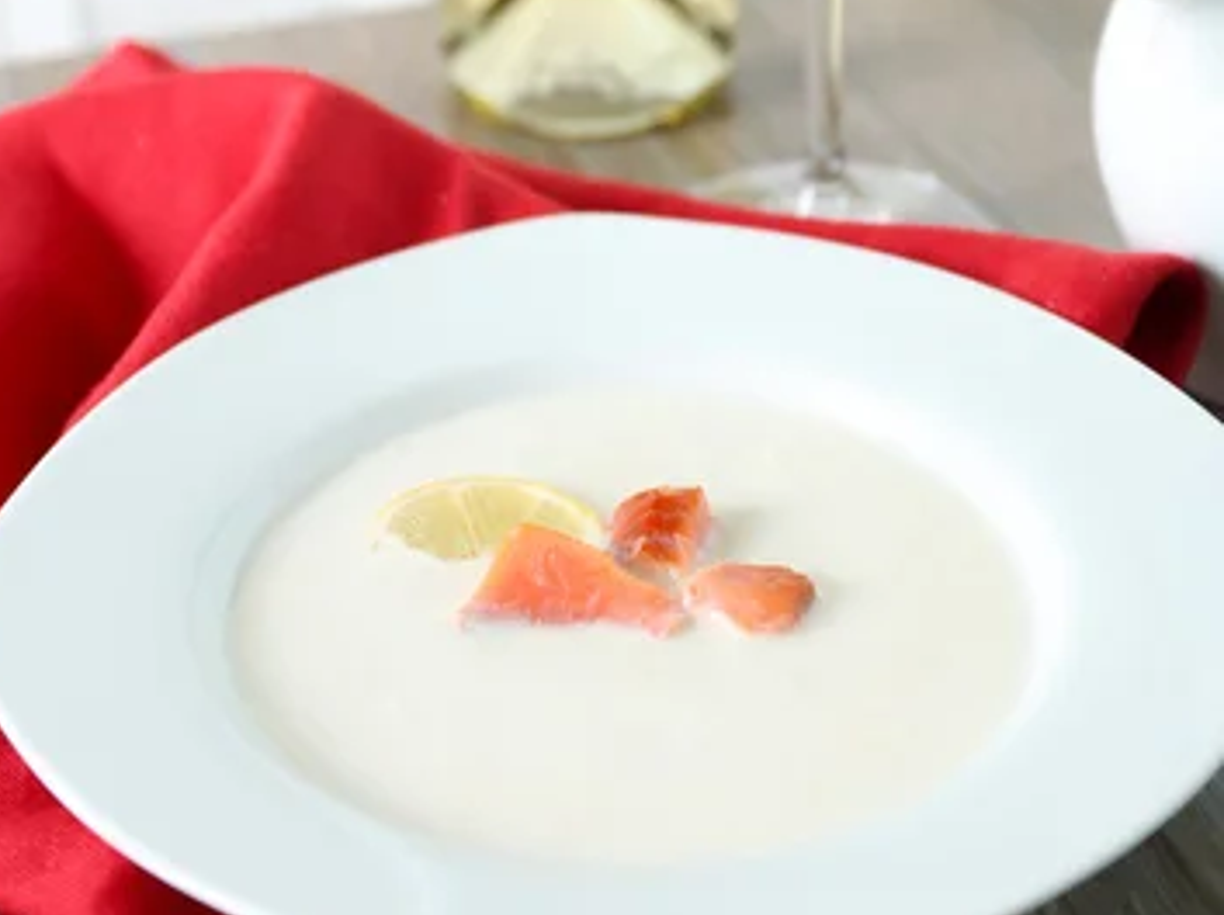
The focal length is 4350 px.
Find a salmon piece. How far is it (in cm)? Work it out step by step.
Location: (566, 587)
Opposite edges: (487, 573), (677, 604)
Size in the image = √((677 - 487)² + (604 - 573)²) = 193 px
Real size ≈ 3.6 cm
Depth = focal length · real size / size in the image = 4350 · 3.6 / 193 = 81.1 cm
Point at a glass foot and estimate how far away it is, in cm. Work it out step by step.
Location: (847, 195)
Opposite edges: (698, 185), (989, 216)
Size in the image = √((989 - 698)² + (216 - 185)²) = 293 px
Real size ≈ 7.0 cm
Depth = focal length · real size / size in the image = 4350 · 7.0 / 293 = 103.9 cm
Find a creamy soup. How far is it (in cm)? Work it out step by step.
Location: (629, 687)
Opposite edges: (234, 653), (1024, 625)
Size in the image = √((1024 - 234)² + (653 - 625)²) = 790 px
Real size ≈ 14.3 cm
Depth = focal length · real size / size in the image = 4350 · 14.3 / 790 = 78.7 cm
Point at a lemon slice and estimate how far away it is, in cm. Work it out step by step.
Location: (480, 514)
Opposite edges: (379, 521), (591, 511)
Size in the image = √((591 - 379)² + (521 - 511)²) = 212 px
Real size ≈ 4.1 cm
Depth = focal length · real size / size in the image = 4350 · 4.1 / 212 = 84.1 cm
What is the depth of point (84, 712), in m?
0.775
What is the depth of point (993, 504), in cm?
84.0
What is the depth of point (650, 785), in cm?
75.9
